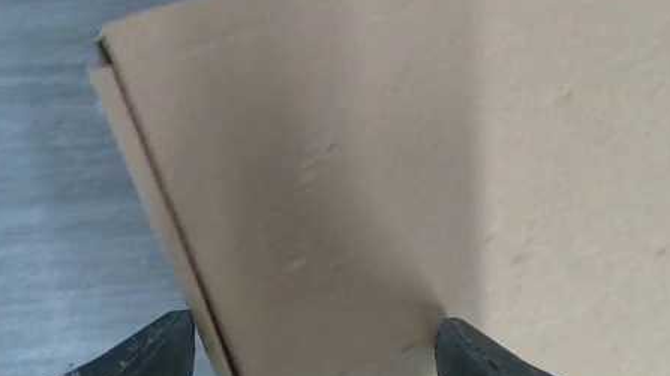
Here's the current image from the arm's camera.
(1) distance left right from fingers to the cardboard at (x=508, y=116) in meters?
Solution: Estimate: 0.048 m to the right.
(2) Quick one: depth of the cardboard at (x=508, y=116) in meters?
Solution: The depth is 0.140 m.
